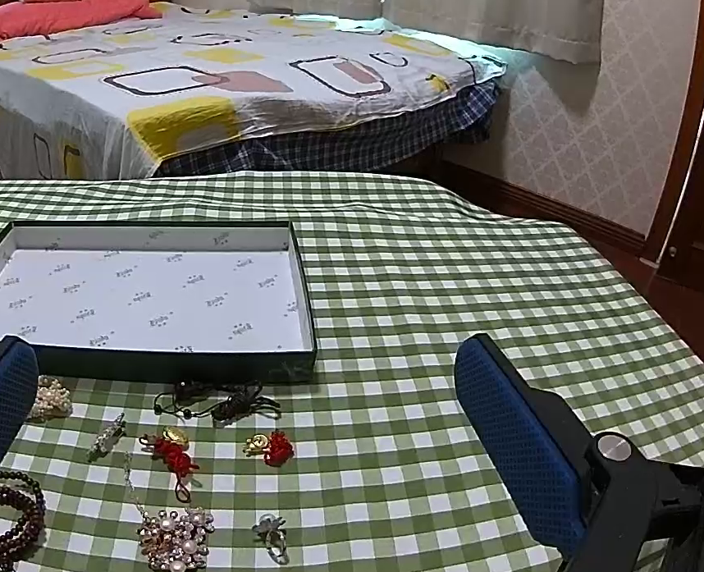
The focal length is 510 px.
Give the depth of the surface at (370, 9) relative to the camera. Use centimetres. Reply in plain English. The camera is separated from the surface at (370, 9) by 190.2 cm.
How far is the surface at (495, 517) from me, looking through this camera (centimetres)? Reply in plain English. Judging by eye, the surface at (495, 517) is 32.2 cm from the camera.
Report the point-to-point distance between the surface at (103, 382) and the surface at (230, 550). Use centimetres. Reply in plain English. The distance of the surface at (103, 382) from the surface at (230, 550) is about 18.1 cm.
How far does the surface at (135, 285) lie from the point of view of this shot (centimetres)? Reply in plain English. The estimated depth of the surface at (135, 285) from the camera is 48.4 cm.
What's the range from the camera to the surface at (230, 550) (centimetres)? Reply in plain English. Along the camera's viewing axis, the surface at (230, 550) is 28.2 cm out.
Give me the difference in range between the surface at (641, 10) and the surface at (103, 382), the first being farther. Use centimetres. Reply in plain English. Relative to the camera, the surface at (641, 10) is deeper than the surface at (103, 382) by 95.9 cm.
